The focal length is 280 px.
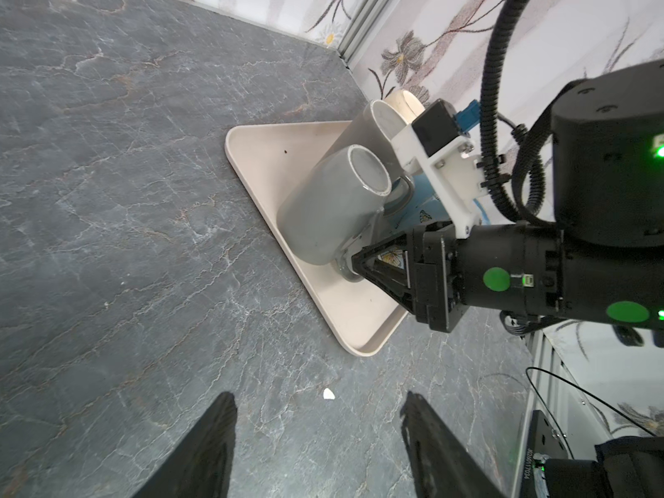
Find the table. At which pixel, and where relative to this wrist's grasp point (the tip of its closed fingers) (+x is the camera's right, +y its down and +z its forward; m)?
[89,216], offset (-0.169, -0.071, 0.097)

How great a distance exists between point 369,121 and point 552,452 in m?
0.49

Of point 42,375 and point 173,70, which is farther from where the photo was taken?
point 173,70

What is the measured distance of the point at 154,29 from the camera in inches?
12.11

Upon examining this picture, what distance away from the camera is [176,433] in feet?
0.56

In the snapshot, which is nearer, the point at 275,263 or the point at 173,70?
the point at 275,263

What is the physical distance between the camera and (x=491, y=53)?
0.528 ft

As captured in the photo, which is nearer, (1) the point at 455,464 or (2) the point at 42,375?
(1) the point at 455,464

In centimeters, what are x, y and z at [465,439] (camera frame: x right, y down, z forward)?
(15.4, 20.5, 32.9)

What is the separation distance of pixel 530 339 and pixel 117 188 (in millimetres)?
729

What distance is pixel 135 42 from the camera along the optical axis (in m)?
0.28

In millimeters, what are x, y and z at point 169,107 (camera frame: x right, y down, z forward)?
(-164, -133, 274)

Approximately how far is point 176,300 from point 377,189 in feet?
0.59

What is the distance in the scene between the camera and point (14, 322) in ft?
0.49

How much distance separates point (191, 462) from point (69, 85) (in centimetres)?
30.0

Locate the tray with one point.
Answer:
(273, 158)

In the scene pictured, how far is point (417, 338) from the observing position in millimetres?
353

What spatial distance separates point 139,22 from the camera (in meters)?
0.30

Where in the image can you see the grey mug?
(329, 206)

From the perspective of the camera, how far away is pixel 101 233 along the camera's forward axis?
0.631 ft
